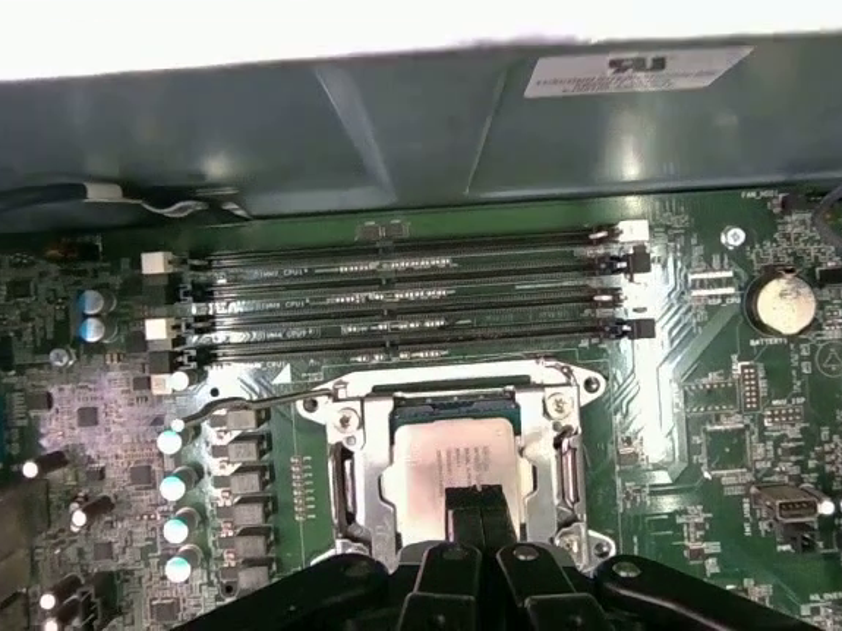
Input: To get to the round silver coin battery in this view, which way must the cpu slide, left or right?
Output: right
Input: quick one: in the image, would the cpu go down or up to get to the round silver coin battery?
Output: up
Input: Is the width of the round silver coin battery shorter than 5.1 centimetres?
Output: yes
